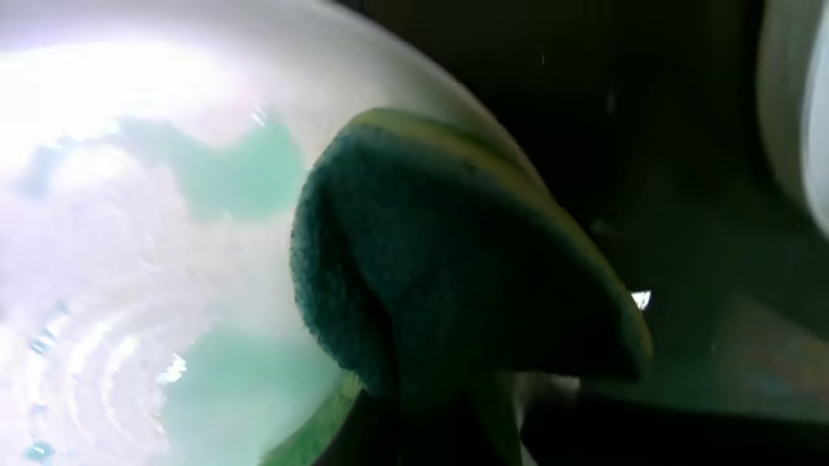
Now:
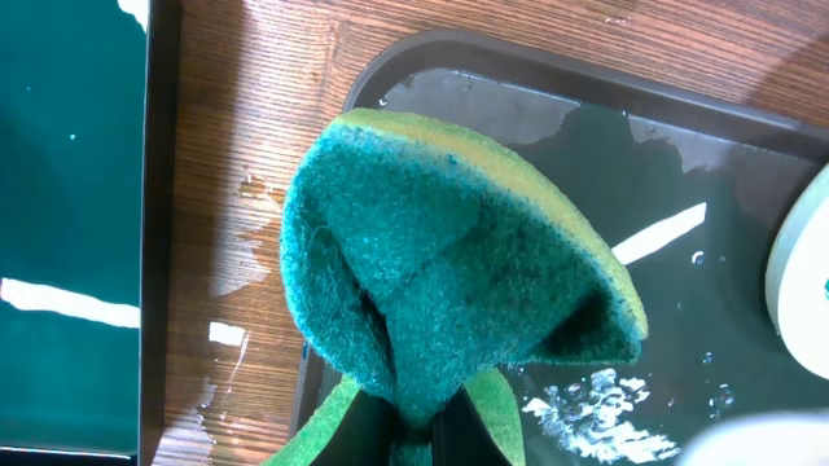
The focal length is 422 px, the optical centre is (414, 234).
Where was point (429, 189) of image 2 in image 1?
moved
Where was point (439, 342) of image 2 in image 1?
moved
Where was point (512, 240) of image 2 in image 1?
moved
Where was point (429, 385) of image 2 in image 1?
moved
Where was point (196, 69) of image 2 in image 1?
out of view
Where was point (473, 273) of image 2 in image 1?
moved
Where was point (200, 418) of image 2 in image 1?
out of view
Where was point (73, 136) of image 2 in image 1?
out of view
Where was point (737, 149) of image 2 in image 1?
out of view
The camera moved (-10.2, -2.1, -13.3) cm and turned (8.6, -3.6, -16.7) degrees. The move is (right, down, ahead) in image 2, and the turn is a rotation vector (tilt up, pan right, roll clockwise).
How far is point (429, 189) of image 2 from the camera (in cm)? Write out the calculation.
Same point in image 1: it moved, so can't triangulate
Depth ≈ 6.9 cm
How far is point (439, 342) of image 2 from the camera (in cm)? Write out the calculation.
Same point in image 1: it moved, so can't triangulate
Depth ≈ 7.6 cm
